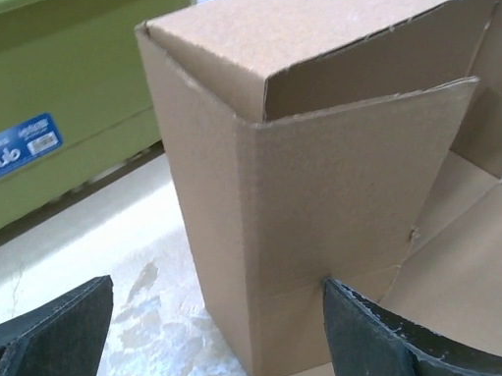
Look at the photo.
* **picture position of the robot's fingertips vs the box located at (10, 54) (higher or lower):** lower
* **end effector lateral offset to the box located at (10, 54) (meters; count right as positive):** -0.118
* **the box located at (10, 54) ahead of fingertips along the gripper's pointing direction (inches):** 5.2
